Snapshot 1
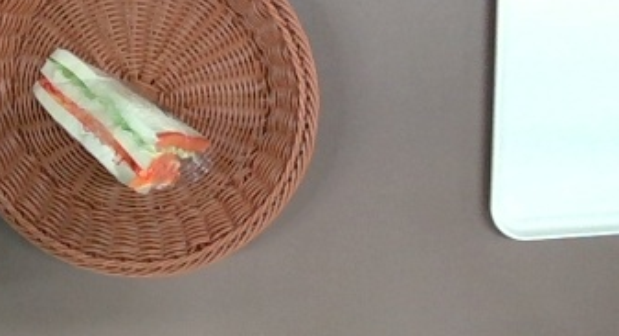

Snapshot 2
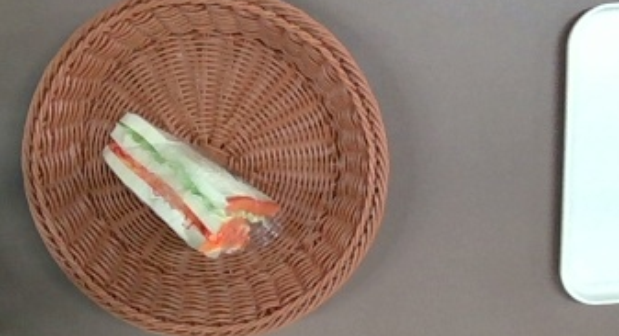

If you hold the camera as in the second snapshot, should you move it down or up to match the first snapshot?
down

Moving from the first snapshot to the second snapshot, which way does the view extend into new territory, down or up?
up

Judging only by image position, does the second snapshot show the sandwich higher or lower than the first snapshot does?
lower

